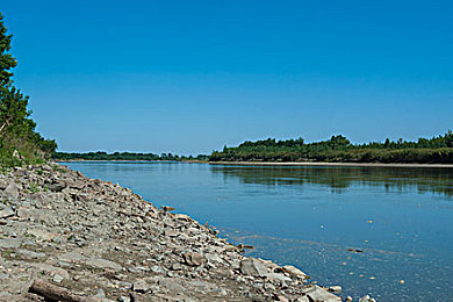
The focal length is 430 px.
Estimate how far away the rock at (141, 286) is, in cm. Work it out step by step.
Edge pixels: (131, 287), (150, 287)
Actual size ≈ 31.5 cm
Size in pixels = 150 − 131 = 19 px
Distance = focal length × actual size ÷ size in pixels = 430 × 31.5 ÷ 19 = 712.9 cm
